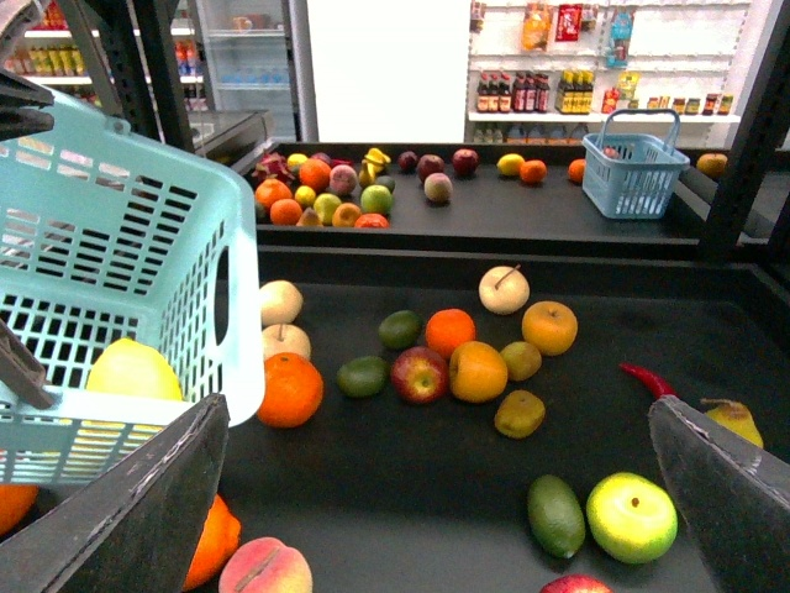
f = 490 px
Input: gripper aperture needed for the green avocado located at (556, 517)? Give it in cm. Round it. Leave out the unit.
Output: 6
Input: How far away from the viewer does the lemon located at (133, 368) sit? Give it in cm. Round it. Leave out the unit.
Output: 42
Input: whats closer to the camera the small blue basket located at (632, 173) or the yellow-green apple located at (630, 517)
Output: yellow-green apple
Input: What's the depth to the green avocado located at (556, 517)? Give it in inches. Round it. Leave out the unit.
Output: 20
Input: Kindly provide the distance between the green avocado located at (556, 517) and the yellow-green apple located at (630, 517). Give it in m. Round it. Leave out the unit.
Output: 0.07
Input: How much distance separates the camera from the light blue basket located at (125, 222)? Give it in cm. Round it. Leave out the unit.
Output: 50
